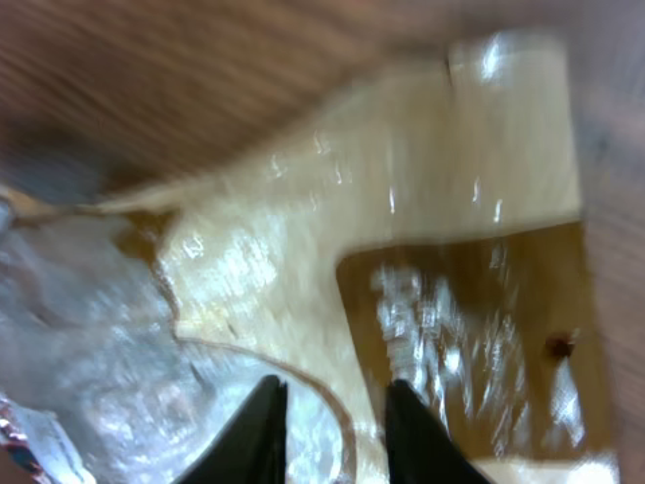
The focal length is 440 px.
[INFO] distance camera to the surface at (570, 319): 11 cm
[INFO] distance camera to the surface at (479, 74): 11 cm
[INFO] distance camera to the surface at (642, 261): 11 cm
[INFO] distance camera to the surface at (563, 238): 11 cm
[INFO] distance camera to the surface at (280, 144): 13 cm
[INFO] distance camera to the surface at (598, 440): 12 cm
